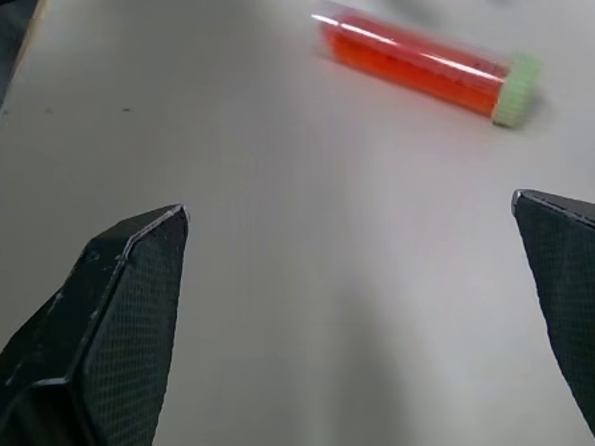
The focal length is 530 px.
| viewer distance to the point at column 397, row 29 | 255 millimeters |
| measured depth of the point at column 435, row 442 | 158 millimeters |
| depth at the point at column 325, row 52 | 277 millimeters |
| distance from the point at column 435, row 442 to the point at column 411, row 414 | 10 millimeters |
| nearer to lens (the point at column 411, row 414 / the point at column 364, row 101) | The point at column 411, row 414 |
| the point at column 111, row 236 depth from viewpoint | 76 millimeters |
